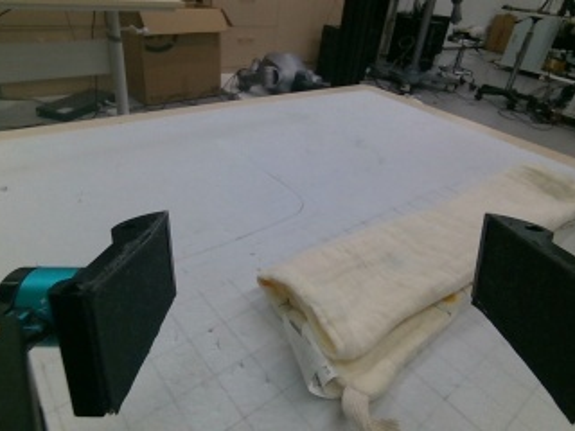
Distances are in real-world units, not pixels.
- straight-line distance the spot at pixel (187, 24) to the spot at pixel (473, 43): 324 cm
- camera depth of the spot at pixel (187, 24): 219 cm
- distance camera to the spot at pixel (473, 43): 409 cm
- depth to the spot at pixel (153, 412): 16 cm
